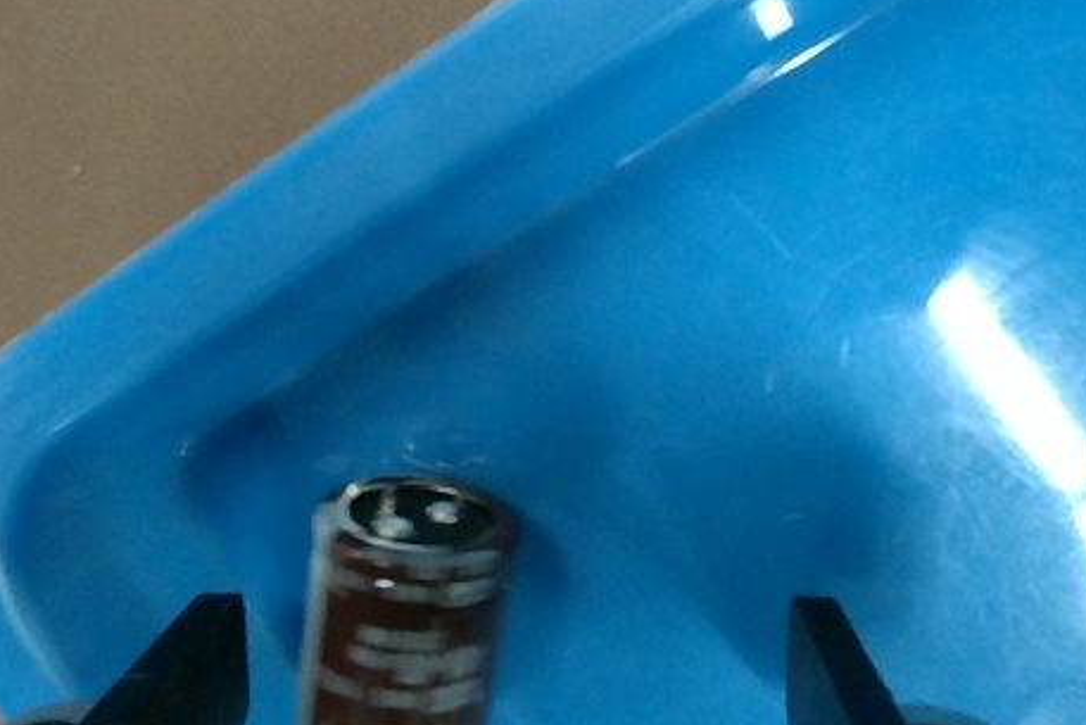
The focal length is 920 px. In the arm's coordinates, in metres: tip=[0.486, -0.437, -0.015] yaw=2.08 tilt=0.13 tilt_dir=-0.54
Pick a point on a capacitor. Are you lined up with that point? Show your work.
Capacitor: pixel (407, 657)
Going straight down, the gripper lands at: (517, 646)
Offset right in the image: about -0.008 m
Offset up in the image: about 0.021 m
Image right, in the arm's axes = (cos(yaw), sin(yaw)) = (cos(2.08), sin(2.08)) = (-0.487, 0.873)
Image up, in the arm's axes = (-sin(yaw), cos(yaw)) = (-0.873, -0.487)
Move = offset right * image right + offset up * image up = -0.008 * (-0.487, 0.873) + 0.021 * (-0.873, -0.487) = (-0.014, -0.017) m
Goal = tip + move = (0.486, -0.437) + (-0.014, -0.017) = (0.472, -0.454) m
Length of the move = sqrt((-0.014)^2 + (-0.017)^2) = 0.022 m
Lined up (within 0.02 m)? 0.022 >= 0.02, so no
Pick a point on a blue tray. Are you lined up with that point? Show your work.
Blue tray: pixel (925, 120)
Going straight down, the gripper lands at: (517, 646)
Offset right in the image: about 0.064 m
Offset up in the image: about 0.090 m
Image right, in the arm's axes = (cos(yaw), sin(yaw)) = (cos(2.08), sin(2.08)) = (-0.487, 0.873)
Image up, in the arm's axes = (-sin(yaw), cos(yaw)) = (-0.873, -0.487)
Move = offset right * image right + offset up * image up = 0.064 * (-0.487, 0.873) + 0.090 * (-0.873, -0.487) = (-0.110, 0.012) m
Goal = tip + move = (0.486, -0.437) + (-0.110, 0.012) = (0.376, -0.425) m
Length of the move = sqrt((-0.110)^2 + 0.012^2) = 0.111 m
Lined up (within 0.02 m)? 0.111 >= 0.02, so no
